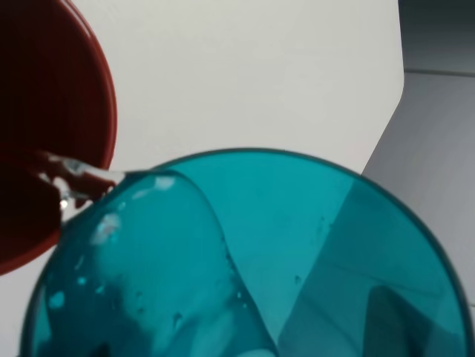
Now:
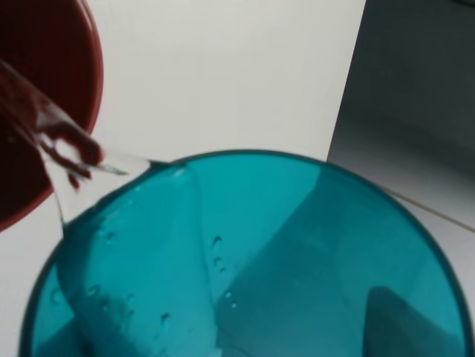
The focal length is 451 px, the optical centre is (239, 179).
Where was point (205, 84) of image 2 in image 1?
[239, 34]
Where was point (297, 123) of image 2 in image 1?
[356, 40]
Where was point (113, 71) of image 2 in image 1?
[141, 55]
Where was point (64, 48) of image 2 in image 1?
[63, 47]
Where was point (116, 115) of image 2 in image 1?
[160, 98]
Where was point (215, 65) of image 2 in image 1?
[242, 11]
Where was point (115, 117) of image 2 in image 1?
[161, 100]
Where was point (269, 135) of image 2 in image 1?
[329, 63]
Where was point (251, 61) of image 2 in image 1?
out of view
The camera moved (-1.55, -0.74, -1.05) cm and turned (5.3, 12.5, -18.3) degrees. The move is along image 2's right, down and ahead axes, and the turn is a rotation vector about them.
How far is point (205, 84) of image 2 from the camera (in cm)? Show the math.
In image 1: (239, 34)
Lens distortion: small
Without the rotation = (239, 34) rotated by (-5.3, -12.5, 18.3) degrees = (181, 68)
Disparity in x = 181 − 205 = -24 px
Pixels from centre = 181 − 239 = -58 px
Depth = (focal length × move right − pixels from centre × move ahead) ÷ disparity = (451 × (-1.55) − (-58) × (-1.05)) ÷ (-24) = (-699.05 − 60.9) ÷ (-24) = -759.95 ÷ (-24) = 31.7 cm
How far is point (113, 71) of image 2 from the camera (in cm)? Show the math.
In image 1: (141, 55)
Lens distortion: small
Without the rotation = (141, 55) rotated by (-5.3, -12.5, 18.3) degrees = (77, 51)
Disparity in x = 77 − 113 = -36 px
Pixels from centre = 77 − 239 = -162 px
Depth = (focal length × move right − pixels from centre × move ahead) ÷ disparity = (451 × (-1.55) − (-162) × (-1.05)) ÷ (-36) = (-699.05 − 170.1) ÷ (-36) = -869.15 ÷ (-36) = 24.1 cm
